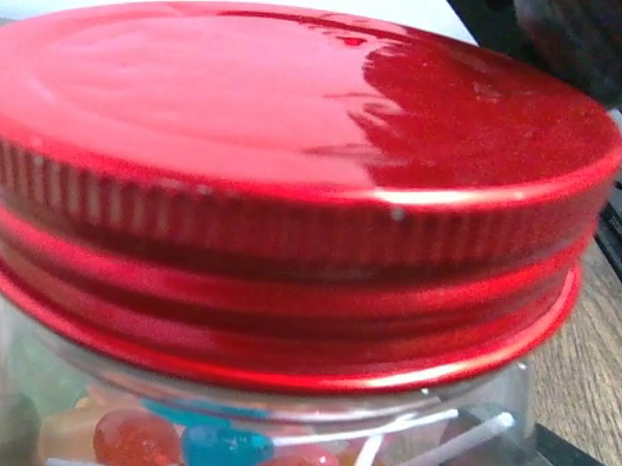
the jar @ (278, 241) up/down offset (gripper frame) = up: 2.1 inches
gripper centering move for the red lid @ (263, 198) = right: 0.1 inches, up: 2.2 inches
